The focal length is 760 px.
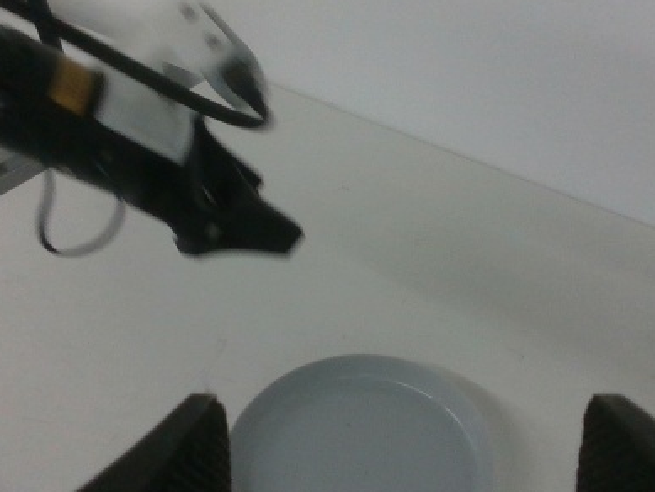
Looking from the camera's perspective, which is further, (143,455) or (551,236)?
(551,236)

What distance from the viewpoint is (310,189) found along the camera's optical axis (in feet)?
2.548

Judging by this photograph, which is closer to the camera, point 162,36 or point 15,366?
point 162,36

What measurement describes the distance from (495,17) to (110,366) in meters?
0.446

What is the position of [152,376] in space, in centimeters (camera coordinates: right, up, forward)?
(-13.8, -10.3, 60.5)

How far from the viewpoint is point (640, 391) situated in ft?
1.828

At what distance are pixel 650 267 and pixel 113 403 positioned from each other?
1.508 feet

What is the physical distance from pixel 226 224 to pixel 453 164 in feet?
1.410

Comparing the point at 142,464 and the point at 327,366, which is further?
the point at 327,366

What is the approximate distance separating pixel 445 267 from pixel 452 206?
0.087m

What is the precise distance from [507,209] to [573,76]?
0.138 m

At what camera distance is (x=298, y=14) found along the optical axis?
2.770ft

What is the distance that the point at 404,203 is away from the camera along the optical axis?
747 millimetres

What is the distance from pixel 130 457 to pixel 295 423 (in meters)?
0.468

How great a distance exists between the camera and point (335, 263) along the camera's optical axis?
27.10 inches

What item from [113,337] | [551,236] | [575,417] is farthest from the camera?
[551,236]

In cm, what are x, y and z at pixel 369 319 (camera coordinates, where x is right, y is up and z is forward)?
(3.5, -6.1, 63.4)

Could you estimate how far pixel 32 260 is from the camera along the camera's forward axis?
0.727m

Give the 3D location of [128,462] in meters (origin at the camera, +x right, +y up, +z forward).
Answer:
(-0.024, -0.026, 0.093)

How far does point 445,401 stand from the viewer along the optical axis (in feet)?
1.811

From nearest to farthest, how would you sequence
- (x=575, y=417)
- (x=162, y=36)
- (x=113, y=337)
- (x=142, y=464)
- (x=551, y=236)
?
1. (x=142, y=464)
2. (x=162, y=36)
3. (x=575, y=417)
4. (x=113, y=337)
5. (x=551, y=236)

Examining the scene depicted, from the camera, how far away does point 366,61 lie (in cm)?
81.5

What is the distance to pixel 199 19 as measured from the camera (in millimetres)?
380
